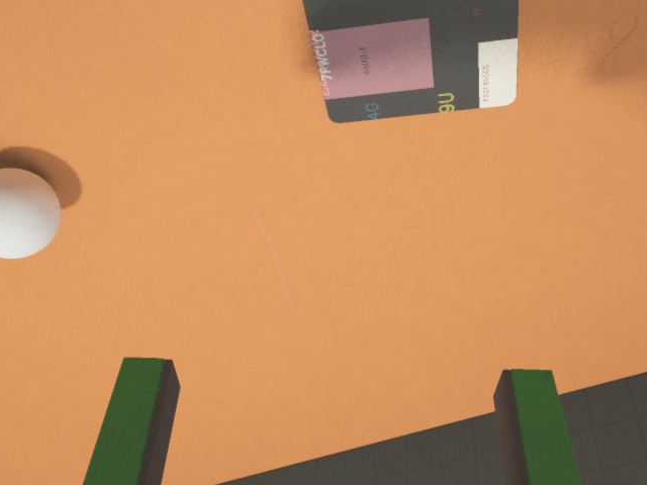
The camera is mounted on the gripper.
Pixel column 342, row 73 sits 19.1 cm from the camera.
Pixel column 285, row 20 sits 18.1 cm from the camera.
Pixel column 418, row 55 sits 18.6 cm from the camera.
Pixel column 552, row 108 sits 19.7 cm from the camera.
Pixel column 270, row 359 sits 30.8 cm from the camera.
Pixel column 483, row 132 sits 20.5 cm from the camera.
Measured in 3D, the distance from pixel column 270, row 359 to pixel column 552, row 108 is 16.9 cm.
